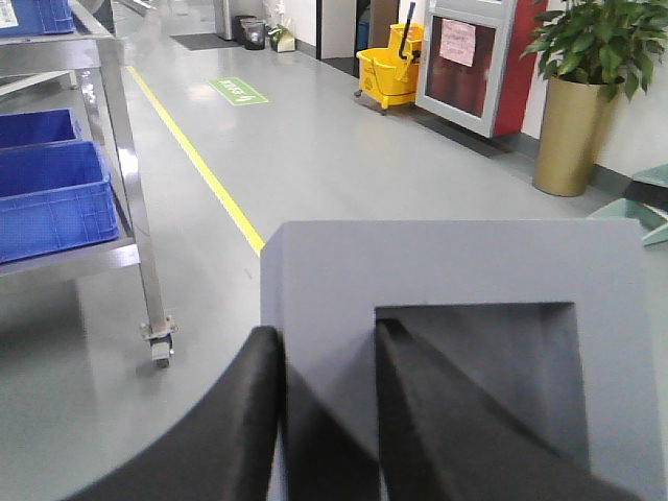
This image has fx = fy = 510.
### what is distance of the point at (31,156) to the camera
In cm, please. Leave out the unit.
145.5

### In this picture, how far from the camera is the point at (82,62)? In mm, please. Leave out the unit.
1060

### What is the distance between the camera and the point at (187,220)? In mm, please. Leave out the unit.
2202

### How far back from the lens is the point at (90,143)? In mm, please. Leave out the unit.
1488

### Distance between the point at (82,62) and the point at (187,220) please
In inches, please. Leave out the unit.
46.7

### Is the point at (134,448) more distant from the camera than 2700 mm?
No.

